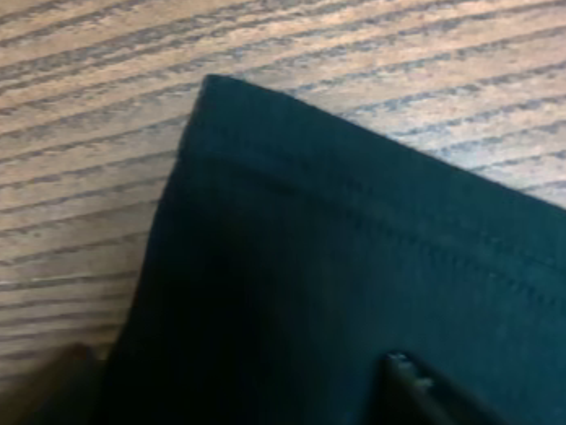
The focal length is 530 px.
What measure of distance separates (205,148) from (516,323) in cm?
6.8

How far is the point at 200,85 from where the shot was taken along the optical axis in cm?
11.6

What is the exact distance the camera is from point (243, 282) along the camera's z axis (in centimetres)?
10.3

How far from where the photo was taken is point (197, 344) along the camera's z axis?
0.330ft

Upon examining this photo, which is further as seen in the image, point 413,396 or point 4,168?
point 4,168

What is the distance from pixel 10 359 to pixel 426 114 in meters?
0.100

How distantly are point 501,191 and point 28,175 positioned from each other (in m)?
0.099

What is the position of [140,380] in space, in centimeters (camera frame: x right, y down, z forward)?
(-2.7, 3.1, 9.9)

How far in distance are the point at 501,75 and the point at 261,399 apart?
8.5cm

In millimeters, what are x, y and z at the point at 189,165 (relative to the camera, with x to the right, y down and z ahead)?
(-19, -10, 107)

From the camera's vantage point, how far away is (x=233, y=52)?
118 mm

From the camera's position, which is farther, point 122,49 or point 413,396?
point 122,49

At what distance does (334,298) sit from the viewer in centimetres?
10.2

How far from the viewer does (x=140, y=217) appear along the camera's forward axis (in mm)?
110

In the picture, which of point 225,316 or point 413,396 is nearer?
point 413,396

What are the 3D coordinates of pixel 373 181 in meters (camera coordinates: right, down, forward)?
(0.018, -0.006, 0.106)

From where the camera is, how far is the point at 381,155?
0.108 m

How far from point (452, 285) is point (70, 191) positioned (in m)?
0.080

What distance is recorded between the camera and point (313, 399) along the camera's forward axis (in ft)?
0.325

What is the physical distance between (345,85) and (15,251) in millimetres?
79

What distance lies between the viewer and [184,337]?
0.331 ft
